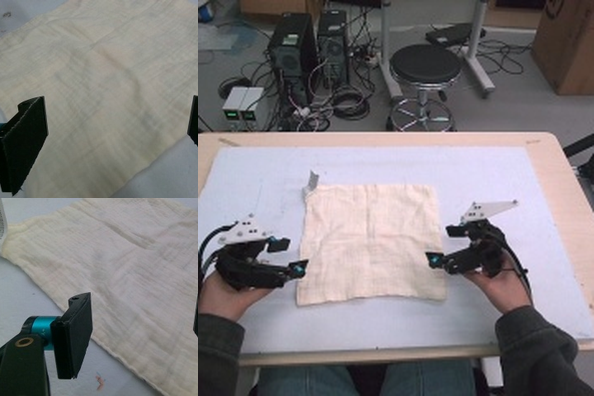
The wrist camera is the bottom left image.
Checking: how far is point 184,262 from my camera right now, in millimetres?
226 millimetres
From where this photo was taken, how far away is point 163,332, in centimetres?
16.8 centimetres
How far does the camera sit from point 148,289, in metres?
0.199 metres
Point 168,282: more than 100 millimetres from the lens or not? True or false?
true
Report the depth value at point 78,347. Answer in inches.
3.3 inches
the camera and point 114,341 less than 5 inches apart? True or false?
false
